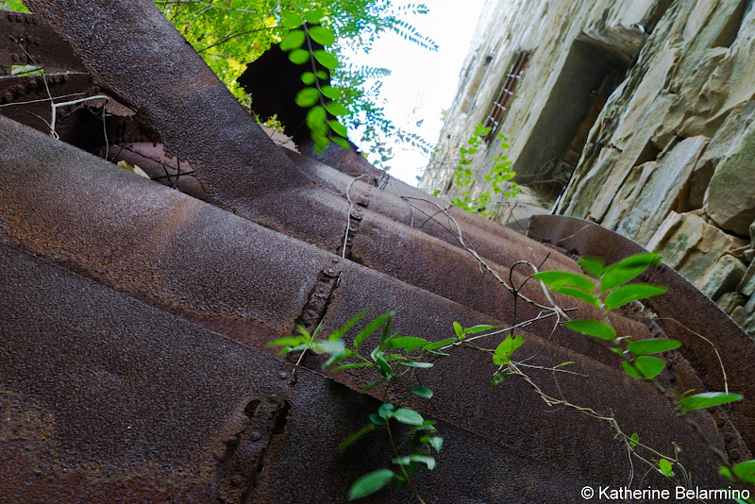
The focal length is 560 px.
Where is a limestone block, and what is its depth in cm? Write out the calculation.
Location: (662, 190)
Endpoints: (630, 237), (700, 136)
Apparent size = √((700 − 630)² + (237 − 136)²) = 123 px
Real size ≈ 44.6 cm
Depth = focal length × real size / apparent size = 560 × 44.6 / 123 = 203.1 cm
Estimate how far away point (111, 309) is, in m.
0.799
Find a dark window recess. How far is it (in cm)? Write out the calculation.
Location: (506, 93)
Endpoints: (485, 141), (525, 53)
Apparent size = √((525 − 485)² + (141 − 53)²) = 97 px
Real size ≈ 78.3 cm
Depth = focal length × real size / apparent size = 560 × 78.3 / 97 = 452.0 cm
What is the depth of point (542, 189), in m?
3.527
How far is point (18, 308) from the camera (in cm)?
76.5
